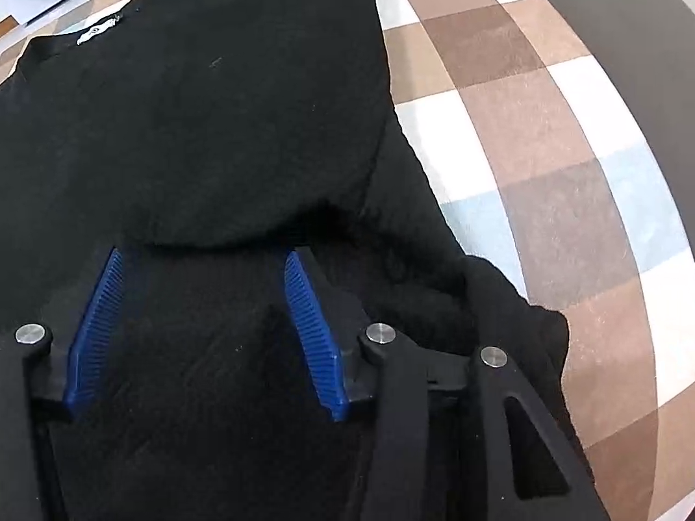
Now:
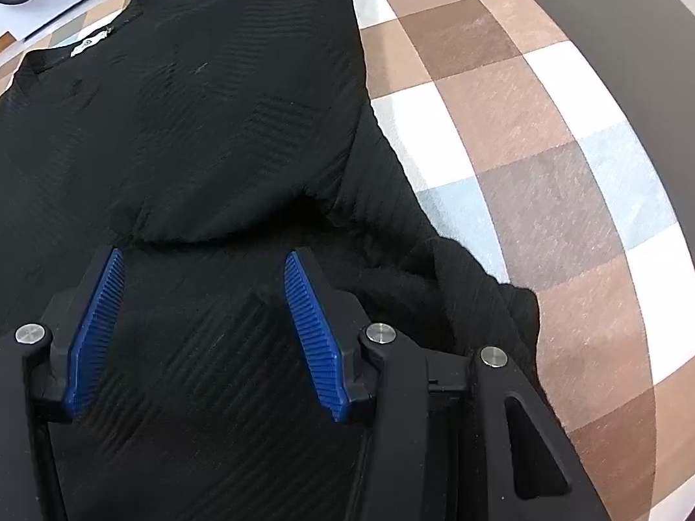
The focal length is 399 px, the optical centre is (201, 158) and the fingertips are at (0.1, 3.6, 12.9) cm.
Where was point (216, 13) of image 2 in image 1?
[232, 6]
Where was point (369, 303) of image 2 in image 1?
[392, 321]
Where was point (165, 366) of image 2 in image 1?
[177, 378]
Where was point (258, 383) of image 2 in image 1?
[270, 392]
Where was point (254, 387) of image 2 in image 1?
[266, 396]
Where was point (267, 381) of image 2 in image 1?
[279, 389]
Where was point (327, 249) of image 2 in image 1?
[352, 263]
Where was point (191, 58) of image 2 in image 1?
[206, 52]
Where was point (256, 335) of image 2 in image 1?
[275, 351]
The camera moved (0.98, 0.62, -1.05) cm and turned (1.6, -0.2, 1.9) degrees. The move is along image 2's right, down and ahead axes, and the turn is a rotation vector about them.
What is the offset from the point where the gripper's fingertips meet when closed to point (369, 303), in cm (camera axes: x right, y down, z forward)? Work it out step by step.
In image 1: (392, 321)
Lens distortion: too large to triangulate
Depth by eye ≈ 13.8 cm
Right of the camera ≈ 6.5 cm
Down from the camera ≈ 5.6 cm
From the fingertips = (right, down, depth) − fingertips = (6.5, 5.6, 13.8) − (0.1, 3.6, 12.9) = (6.4, 2.0, 0.9) cm
Between the fingers? no
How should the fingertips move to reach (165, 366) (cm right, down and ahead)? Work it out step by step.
In image 1: (177, 378)
Lens distortion: too large to triangulate
Depth by eye ≈ 15.7 cm
Right of the camera ≈ -1.6 cm
Down from the camera ≈ 9.1 cm
From the fingertips = (right, down, depth) − fingertips = (-1.6, 9.1, 15.7) − (0.1, 3.6, 12.9) = (-1.7, 5.5, 2.8) cm
Between the fingers? no
